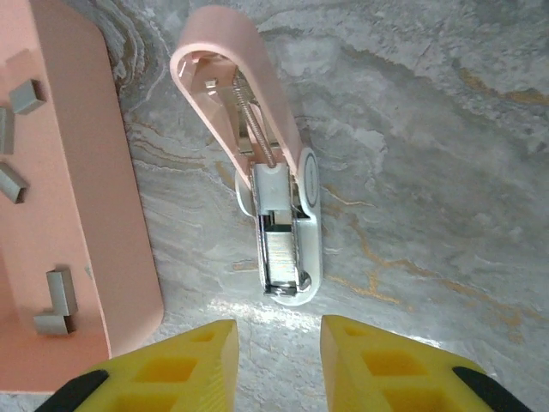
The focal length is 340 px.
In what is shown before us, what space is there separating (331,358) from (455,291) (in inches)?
3.01

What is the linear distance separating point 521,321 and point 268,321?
101 millimetres

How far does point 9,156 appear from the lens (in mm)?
200

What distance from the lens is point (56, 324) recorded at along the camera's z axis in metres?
0.197

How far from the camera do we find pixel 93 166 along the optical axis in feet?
0.464

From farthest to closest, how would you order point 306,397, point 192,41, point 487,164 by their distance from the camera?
1. point 306,397
2. point 487,164
3. point 192,41

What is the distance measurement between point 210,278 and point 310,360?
0.061 m

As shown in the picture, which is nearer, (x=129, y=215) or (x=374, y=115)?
(x=374, y=115)

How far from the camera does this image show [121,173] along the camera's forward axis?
160 millimetres

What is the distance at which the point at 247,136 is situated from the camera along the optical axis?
0.116 meters

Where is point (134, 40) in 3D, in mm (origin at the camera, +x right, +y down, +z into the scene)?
(-70, -82, 164)

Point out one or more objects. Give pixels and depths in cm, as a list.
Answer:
- tray [95, 258]: 13.3 cm

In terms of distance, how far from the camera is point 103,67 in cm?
16.3

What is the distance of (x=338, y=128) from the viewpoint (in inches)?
5.38

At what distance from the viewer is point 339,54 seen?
0.133m

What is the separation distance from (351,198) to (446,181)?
1.42 inches

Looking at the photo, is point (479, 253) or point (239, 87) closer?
point (239, 87)

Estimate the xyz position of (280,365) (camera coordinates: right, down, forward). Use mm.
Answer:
(2, 75, 158)
